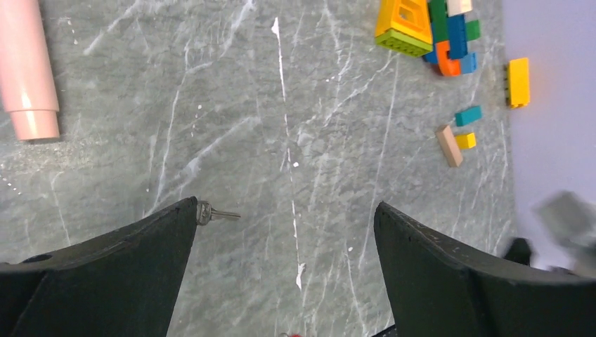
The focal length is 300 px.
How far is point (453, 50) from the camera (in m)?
0.472
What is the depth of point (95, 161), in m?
0.258
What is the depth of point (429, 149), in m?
0.515
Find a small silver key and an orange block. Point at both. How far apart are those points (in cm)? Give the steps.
Small silver key: at (209, 214), depth ≈ 30.9 cm
Orange block: at (450, 66), depth ≈ 50.0 cm
Gap in the image plane ≈ 40.7 cm
Depth gap = 50.0 - 30.9 = 19.1 cm
Straight-line distance = √(gap in the image plane² + depth gap²) = √(40.7² + 19.1²) = 45.0 cm
